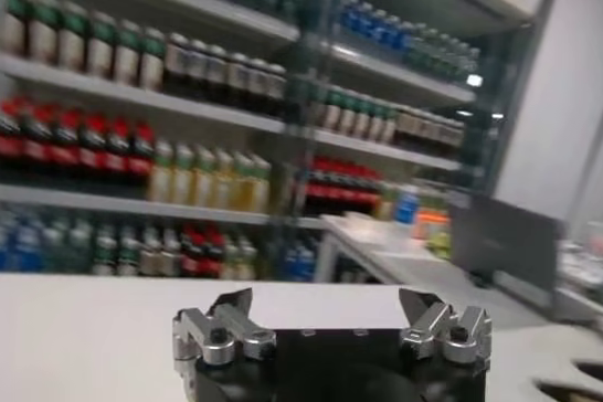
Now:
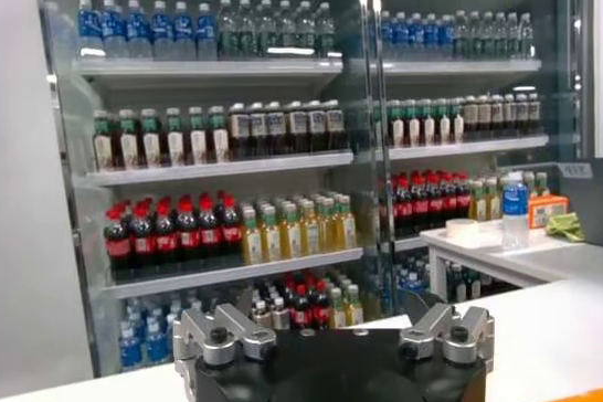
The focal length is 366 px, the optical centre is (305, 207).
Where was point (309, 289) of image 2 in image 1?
[207, 241]
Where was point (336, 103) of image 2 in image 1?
[280, 69]
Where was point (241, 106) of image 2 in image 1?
[182, 39]
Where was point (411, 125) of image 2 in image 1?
[346, 114]
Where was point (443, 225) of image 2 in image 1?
[344, 215]
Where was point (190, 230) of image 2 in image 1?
[95, 149]
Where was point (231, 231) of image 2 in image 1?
[140, 163]
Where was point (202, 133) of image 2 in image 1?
[134, 53]
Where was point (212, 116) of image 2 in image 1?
[147, 38]
